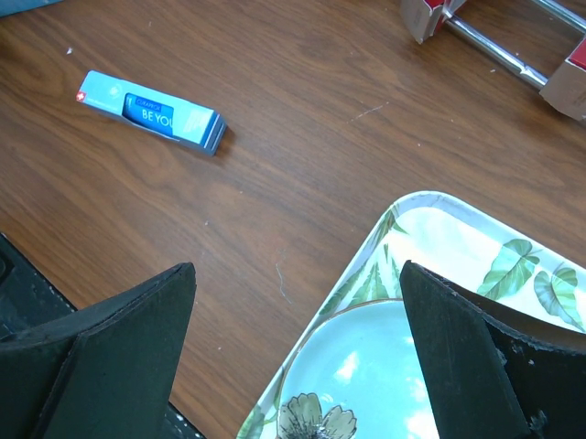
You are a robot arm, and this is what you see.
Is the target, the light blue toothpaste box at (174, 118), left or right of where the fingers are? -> left
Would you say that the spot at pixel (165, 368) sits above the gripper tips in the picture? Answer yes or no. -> no
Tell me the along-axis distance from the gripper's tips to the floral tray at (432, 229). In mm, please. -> 118 mm
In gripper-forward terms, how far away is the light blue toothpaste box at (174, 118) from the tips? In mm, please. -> 223 mm
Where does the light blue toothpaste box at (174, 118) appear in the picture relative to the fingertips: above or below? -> above
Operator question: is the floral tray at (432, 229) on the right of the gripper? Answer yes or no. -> yes
